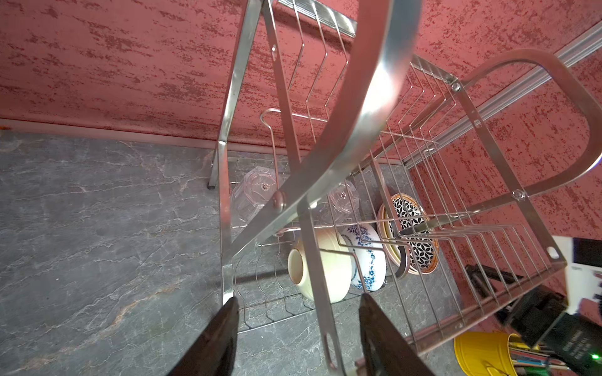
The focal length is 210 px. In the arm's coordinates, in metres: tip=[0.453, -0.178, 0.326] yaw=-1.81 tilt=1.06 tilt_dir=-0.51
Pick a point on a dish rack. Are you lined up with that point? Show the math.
Dish rack: pixel (383, 115)
Spot straight below the gripper: (212, 318)
Error right in the picture ≈ 0.004 m
Error up in the picture ≈ 0.054 m
Picture right, in the arm's axes = (cos(yaw), sin(yaw)) = (cos(-1.81), sin(-1.81)) = (-0.237, -0.972)
Picture up, in the arm's axes = (-sin(yaw), cos(yaw)) = (0.972, -0.237)
Move = error right × picture right + error up × picture up = 0.004 × (-0.237, -0.972) + 0.054 × (0.972, -0.237) = (0.052, -0.017) m
New position = tip + move = (0.453, -0.178) + (0.052, -0.017) = (0.505, -0.195) m
Distance to move = √(0.052² + (-0.017)²) = 0.055 m
Lined up (within 0.02 m)? 0.055 ≥ 0.02, so no
